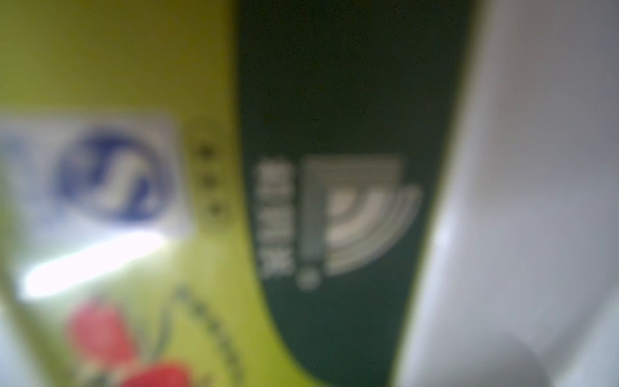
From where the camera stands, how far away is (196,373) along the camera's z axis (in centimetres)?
6.1

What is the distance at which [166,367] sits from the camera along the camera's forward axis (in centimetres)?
5.9

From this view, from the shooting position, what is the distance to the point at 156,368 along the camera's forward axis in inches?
2.29

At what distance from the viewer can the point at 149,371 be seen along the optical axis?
0.058 m

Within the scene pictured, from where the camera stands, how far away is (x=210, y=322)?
0.058 metres

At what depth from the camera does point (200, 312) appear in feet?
0.186

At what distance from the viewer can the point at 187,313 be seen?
0.184ft
